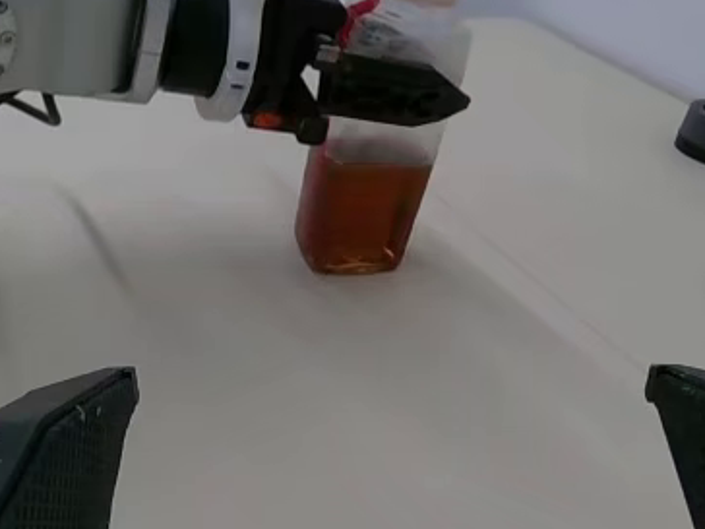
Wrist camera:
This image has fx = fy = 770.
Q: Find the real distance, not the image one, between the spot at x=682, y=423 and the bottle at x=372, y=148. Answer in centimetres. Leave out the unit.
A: 28.7
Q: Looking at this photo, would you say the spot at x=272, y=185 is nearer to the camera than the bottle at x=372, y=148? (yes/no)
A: no
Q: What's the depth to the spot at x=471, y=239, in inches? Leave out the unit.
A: 18.8
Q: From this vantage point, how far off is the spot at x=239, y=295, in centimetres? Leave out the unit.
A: 38.7
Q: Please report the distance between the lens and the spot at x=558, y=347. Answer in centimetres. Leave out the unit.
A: 39.8
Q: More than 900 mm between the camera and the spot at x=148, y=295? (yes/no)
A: no
